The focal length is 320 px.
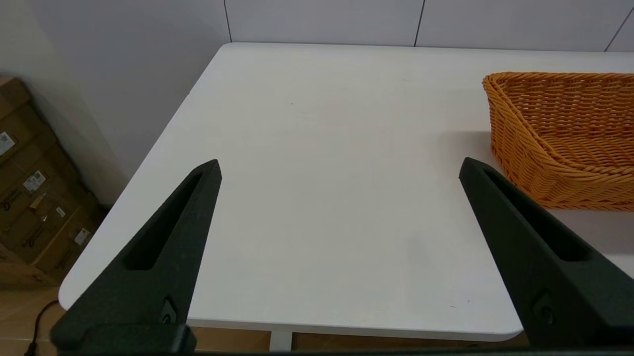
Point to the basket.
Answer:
(554, 148)

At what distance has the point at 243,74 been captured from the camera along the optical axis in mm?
585

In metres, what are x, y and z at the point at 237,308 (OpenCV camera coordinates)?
(-0.073, 0.109, 0.276)

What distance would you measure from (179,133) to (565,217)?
1.630 feet

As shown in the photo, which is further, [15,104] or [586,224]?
[15,104]

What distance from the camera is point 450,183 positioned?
39.1 centimetres

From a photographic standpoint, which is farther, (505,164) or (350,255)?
(505,164)

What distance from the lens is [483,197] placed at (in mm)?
108

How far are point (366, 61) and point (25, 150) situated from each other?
950 mm

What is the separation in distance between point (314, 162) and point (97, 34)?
0.651m

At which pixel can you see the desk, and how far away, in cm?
(317, 148), 43.4 cm

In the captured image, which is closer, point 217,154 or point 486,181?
point 486,181

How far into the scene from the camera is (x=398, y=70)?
613 millimetres

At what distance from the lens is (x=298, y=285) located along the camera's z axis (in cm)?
29.2

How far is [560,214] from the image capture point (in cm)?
35.6

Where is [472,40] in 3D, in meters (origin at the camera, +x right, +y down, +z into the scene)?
(0.328, -0.308, 0.689)

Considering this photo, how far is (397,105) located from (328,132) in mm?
138

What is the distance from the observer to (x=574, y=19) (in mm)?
654

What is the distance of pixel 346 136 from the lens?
1.492 ft
